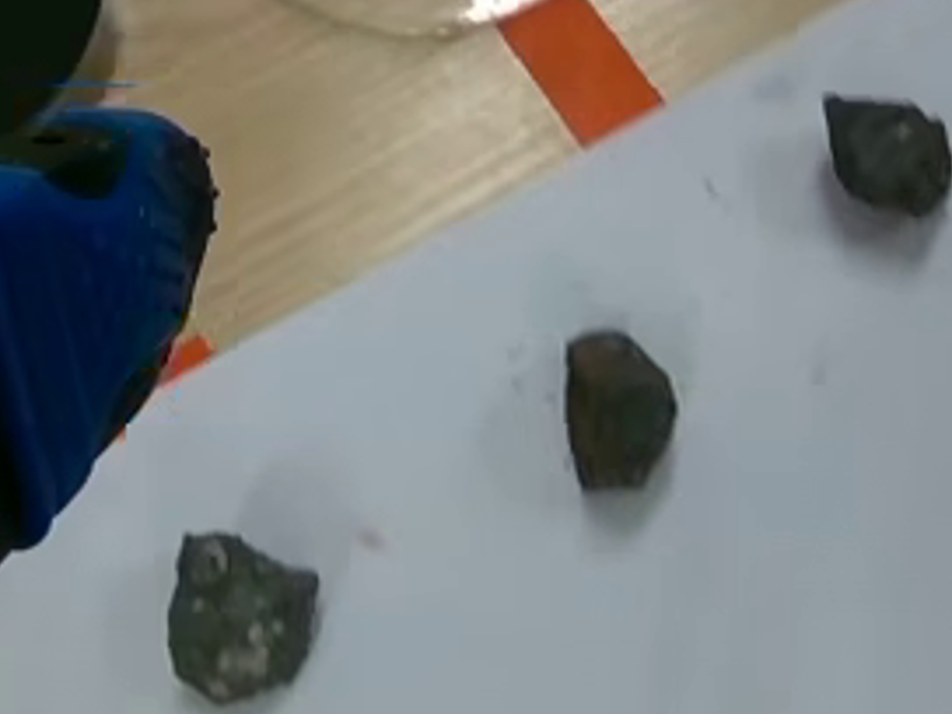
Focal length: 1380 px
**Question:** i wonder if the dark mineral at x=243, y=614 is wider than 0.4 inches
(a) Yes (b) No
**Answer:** (a) Yes

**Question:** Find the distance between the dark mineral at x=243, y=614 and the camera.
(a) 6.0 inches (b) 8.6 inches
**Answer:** (b) 8.6 inches

